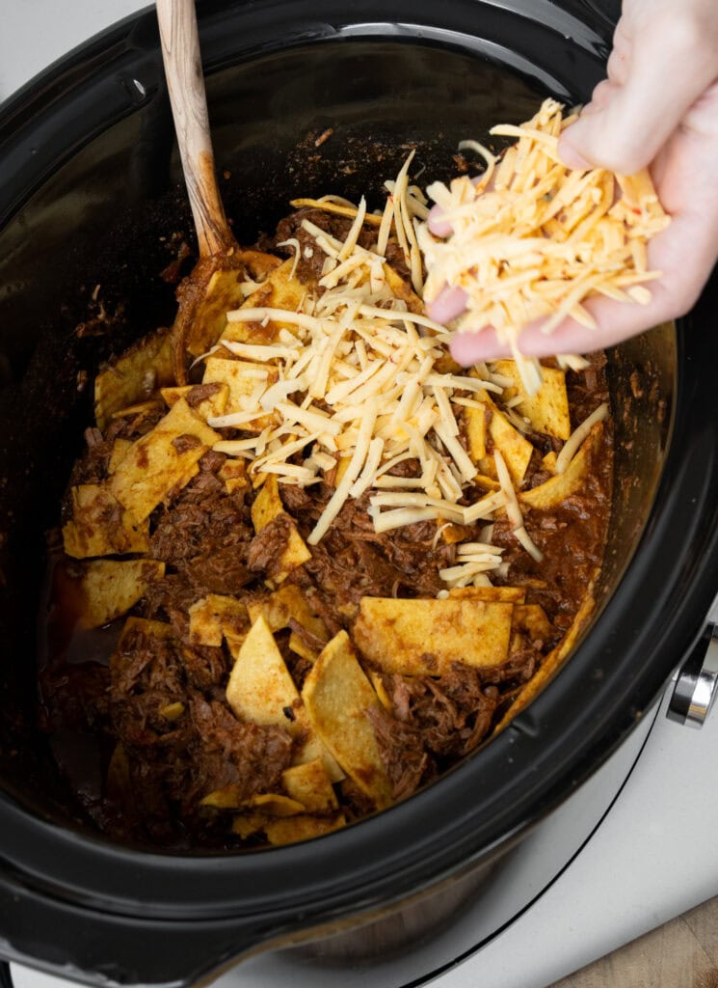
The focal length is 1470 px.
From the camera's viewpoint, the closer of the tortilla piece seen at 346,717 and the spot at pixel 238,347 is the tortilla piece seen at 346,717.
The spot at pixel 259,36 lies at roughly 0.590 m from the camera.
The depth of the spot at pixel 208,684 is 0.567 m.
